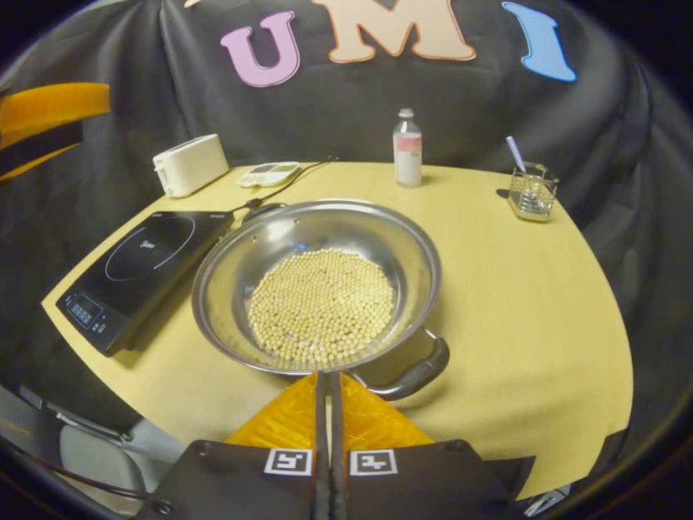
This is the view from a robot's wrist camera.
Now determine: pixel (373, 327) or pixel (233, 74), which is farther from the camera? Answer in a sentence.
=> It would be pixel (233, 74).
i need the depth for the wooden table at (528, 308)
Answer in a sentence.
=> It's roughly 11.2 inches from the lens.
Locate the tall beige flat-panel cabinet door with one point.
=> I don't see any tall beige flat-panel cabinet door in this image.
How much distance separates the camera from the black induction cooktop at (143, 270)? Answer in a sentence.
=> The depth is 12.5 inches.
